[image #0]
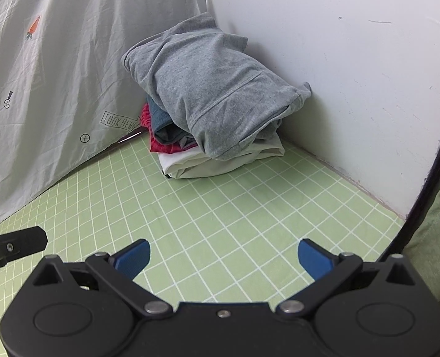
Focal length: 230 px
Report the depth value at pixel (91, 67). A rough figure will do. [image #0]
Roughly 493 millimeters.
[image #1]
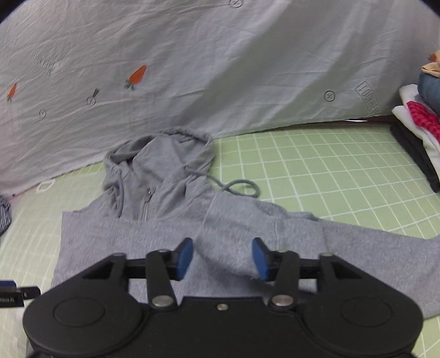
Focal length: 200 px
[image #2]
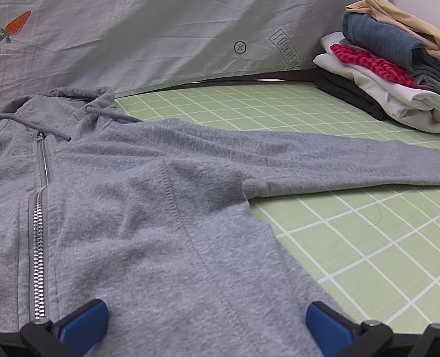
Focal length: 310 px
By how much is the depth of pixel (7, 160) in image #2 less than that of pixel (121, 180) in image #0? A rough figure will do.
269 millimeters.
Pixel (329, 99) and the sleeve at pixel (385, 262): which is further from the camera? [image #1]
Pixel (329, 99).
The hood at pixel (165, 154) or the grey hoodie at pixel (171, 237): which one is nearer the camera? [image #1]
The grey hoodie.
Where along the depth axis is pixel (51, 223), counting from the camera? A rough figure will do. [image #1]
Roughly 320 millimeters.
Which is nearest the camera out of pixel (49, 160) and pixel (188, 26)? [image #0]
Pixel (188, 26).
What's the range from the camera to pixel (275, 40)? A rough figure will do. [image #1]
Roughly 319 millimeters.
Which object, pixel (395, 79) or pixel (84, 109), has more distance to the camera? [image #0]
Pixel (84, 109).
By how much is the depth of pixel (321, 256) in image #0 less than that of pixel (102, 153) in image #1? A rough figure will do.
388 millimeters.
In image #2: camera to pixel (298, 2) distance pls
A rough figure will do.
Roughly 594 millimeters.
